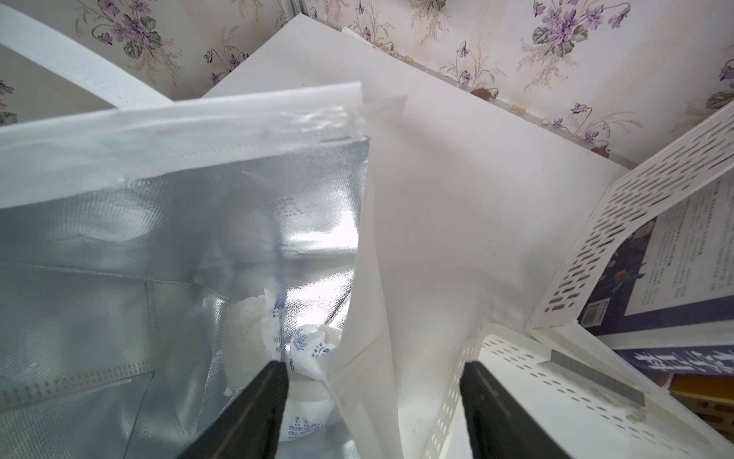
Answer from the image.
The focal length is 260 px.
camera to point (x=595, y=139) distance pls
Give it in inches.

17.4 in.

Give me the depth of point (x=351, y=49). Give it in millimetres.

535 mm.

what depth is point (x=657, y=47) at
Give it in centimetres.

33.1 cm.

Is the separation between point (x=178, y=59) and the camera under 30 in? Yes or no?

Yes.

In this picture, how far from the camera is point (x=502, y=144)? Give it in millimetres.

432 mm.

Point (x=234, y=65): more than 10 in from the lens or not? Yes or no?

Yes.

